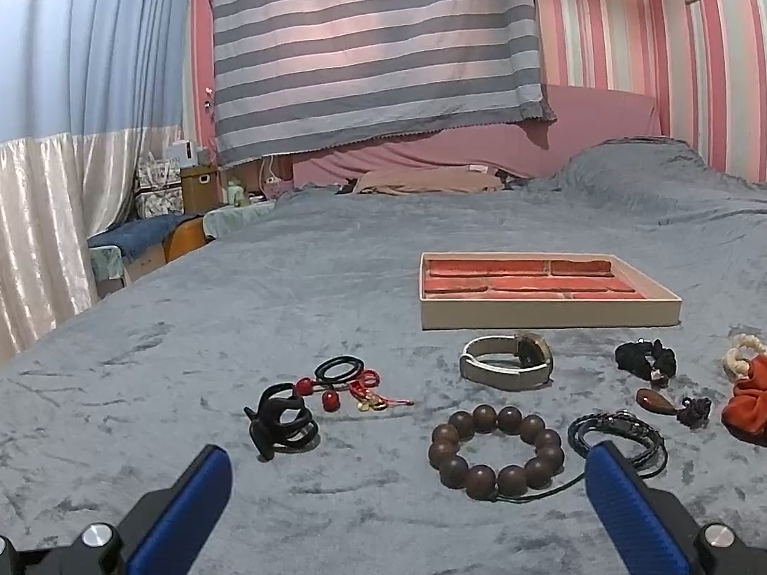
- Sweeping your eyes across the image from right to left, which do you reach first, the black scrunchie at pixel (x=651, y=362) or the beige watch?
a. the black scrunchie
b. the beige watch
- a
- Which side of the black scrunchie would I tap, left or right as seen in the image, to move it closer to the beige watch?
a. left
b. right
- b
